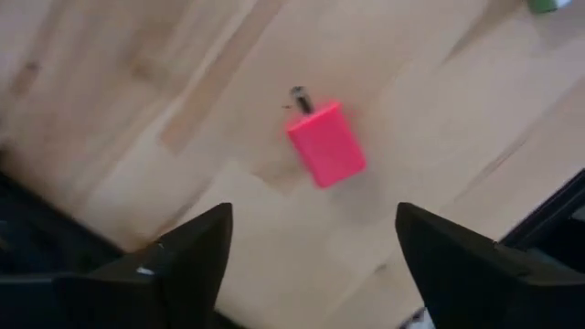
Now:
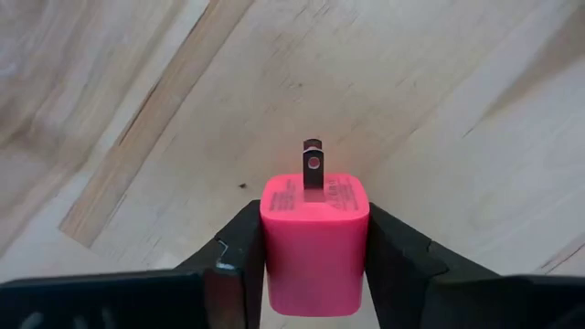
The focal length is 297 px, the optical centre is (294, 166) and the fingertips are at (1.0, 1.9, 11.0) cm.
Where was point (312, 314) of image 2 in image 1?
[340, 176]
